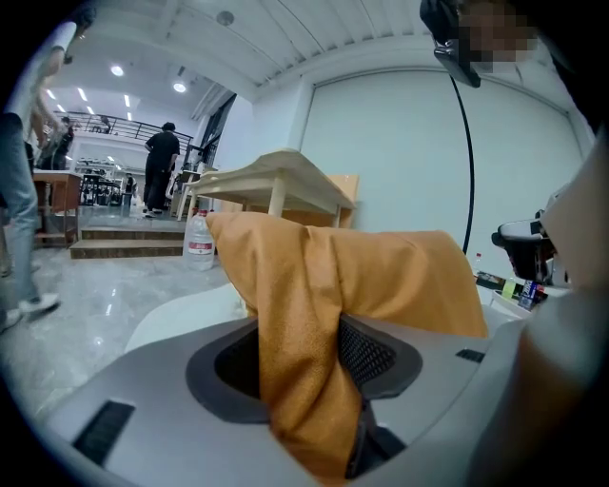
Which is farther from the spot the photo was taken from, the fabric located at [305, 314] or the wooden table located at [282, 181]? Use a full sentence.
As for the fabric located at [305, 314] and the wooden table located at [282, 181], the farther away is the wooden table.

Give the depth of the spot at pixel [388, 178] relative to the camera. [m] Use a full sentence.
The camera depth at the spot at pixel [388, 178] is 1.065 m.

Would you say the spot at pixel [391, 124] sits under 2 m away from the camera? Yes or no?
yes

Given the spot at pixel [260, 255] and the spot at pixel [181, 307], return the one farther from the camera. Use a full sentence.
Looking at the spot at pixel [260, 255] and the spot at pixel [181, 307], the one further back is the spot at pixel [181, 307].

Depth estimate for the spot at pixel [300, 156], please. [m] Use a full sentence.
Along the camera's viewing axis, the spot at pixel [300, 156] is 0.390 m out.

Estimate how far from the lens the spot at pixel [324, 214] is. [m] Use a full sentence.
The distance from the camera to the spot at pixel [324, 214] is 1.125 m.

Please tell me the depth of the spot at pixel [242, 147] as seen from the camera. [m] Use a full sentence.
The spot at pixel [242, 147] sits 2.012 m from the camera.

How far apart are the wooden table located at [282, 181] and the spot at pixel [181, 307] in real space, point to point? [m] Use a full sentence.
The real-world distance between the wooden table located at [282, 181] and the spot at pixel [181, 307] is approximately 0.479 m.

